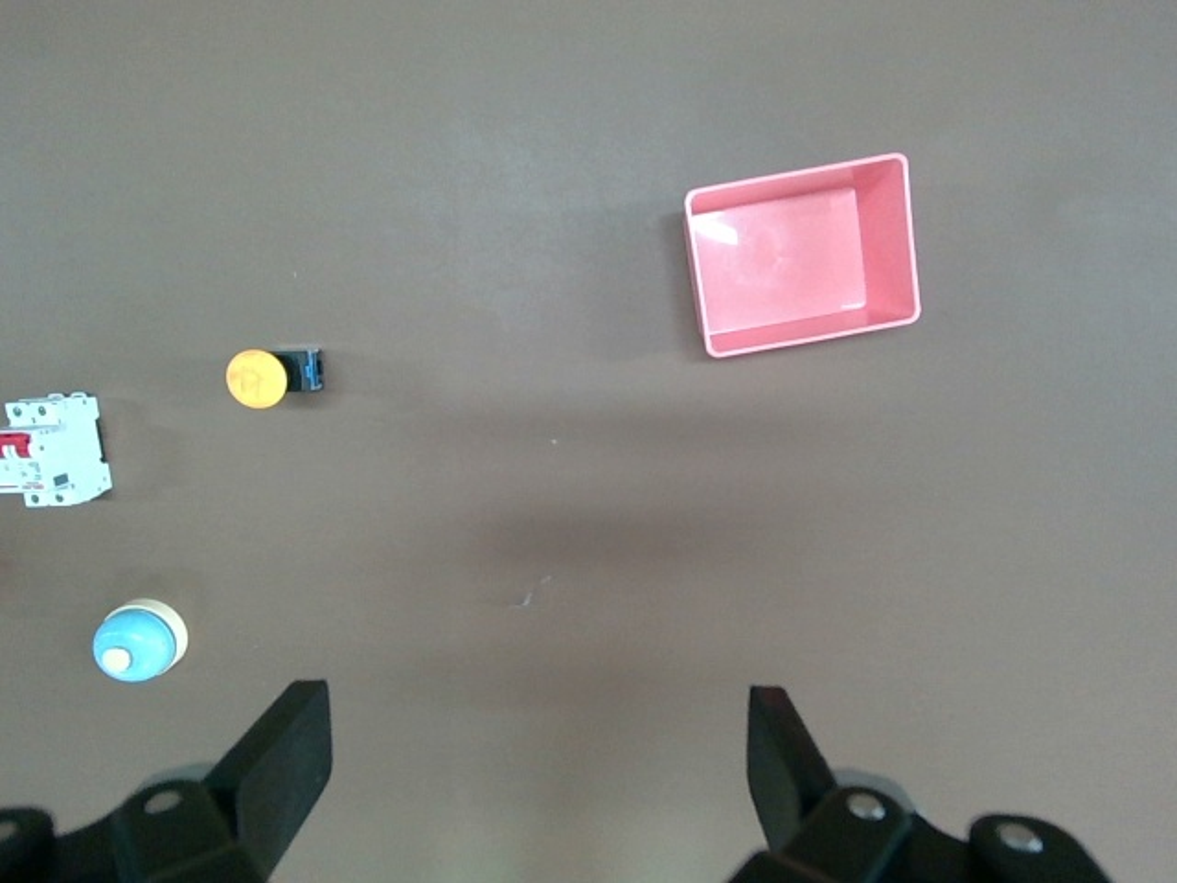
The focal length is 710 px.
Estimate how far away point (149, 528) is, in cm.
56.5
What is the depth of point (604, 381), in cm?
54.7
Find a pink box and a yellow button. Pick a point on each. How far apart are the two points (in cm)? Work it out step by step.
Pink box: at (811, 332), depth ≈ 50.0 cm
Yellow button: at (258, 376), depth ≈ 46.6 cm
Gap across the image ≈ 37.6 cm
Depth gap = 50.0 − 46.6 = 3.4 cm
Straight-line distance = √(gap across the image² + depth gap²) = √(37.6² + 3.4²) = 37.8 cm
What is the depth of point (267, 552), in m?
0.571
